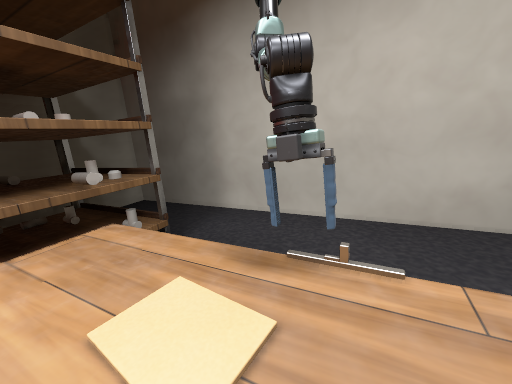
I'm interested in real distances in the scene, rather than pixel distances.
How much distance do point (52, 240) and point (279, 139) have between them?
235.6 cm

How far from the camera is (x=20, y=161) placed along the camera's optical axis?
8.735 feet

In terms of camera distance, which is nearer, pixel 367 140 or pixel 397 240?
pixel 397 240

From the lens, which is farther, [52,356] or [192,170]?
[192,170]

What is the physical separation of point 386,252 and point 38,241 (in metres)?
2.82

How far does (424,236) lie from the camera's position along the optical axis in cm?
200.4

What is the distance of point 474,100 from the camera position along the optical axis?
6.050ft

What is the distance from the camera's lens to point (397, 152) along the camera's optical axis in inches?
85.45

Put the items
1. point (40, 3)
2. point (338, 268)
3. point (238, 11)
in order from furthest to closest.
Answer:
point (238, 11)
point (40, 3)
point (338, 268)

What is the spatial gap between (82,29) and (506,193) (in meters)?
5.19

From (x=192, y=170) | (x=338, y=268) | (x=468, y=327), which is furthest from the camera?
(x=192, y=170)

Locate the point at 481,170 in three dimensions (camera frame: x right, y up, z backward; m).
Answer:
(1.914, 0.182, -1.927)

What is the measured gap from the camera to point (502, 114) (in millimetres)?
1791

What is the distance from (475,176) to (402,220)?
2.223 ft

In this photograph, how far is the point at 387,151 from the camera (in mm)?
2206

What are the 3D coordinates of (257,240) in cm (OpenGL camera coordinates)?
(1.4, -46.2, -216.4)

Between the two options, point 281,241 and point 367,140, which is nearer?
point 281,241

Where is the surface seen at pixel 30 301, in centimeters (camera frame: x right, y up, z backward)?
(-33.7, -16.4, -33.9)

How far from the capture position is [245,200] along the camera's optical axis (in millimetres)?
3104

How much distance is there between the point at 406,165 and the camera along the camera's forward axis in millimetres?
2162

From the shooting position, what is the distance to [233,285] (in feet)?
1.12

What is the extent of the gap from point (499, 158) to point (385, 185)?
838 mm

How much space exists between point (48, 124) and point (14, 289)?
141.1cm
